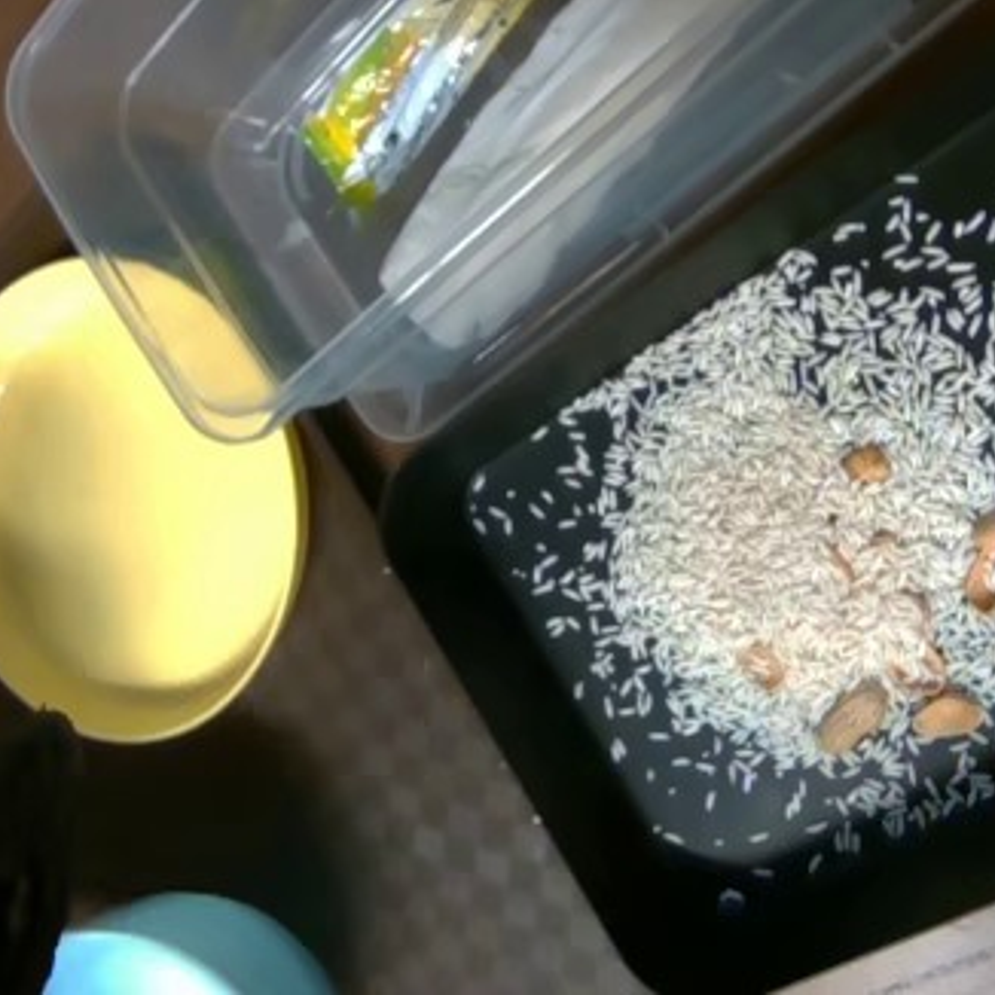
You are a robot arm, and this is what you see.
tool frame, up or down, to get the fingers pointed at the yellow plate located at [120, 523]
Down.
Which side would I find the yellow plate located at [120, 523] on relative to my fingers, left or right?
Left.
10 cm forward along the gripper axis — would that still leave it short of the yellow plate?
Yes.
